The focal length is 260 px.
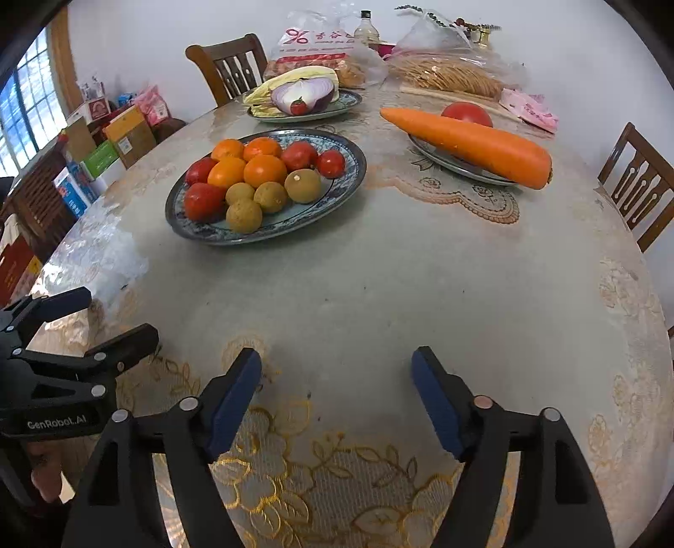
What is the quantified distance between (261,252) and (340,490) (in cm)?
14.8

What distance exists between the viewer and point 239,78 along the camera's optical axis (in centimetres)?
65.3

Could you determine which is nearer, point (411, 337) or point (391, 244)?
point (411, 337)

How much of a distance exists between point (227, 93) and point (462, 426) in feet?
2.91

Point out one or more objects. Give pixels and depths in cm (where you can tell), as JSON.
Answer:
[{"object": "metal plate", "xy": [458, 165], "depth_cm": 20.9}, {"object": "blue patterned plate", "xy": [344, 181]}, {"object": "tomato", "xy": [467, 113], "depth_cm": 21.0}, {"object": "big carrot", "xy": [467, 143], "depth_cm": 18.5}]

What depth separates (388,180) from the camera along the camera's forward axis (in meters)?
0.21

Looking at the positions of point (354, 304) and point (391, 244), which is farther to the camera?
point (391, 244)

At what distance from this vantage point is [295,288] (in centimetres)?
15.0

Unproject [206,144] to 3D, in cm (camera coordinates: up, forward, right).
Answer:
(19.7, 29.6, -18.6)

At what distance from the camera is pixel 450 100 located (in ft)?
1.32

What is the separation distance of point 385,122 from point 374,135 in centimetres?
5.8

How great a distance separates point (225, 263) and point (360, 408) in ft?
0.41

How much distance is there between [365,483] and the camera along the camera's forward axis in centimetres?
9.0

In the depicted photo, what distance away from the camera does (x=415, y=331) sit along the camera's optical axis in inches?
5.22

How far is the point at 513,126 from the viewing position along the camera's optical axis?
349mm

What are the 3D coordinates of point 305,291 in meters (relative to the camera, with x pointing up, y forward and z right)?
(-0.005, 0.149, -0.019)

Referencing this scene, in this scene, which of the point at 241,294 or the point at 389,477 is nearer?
the point at 389,477

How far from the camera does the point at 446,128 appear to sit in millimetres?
194
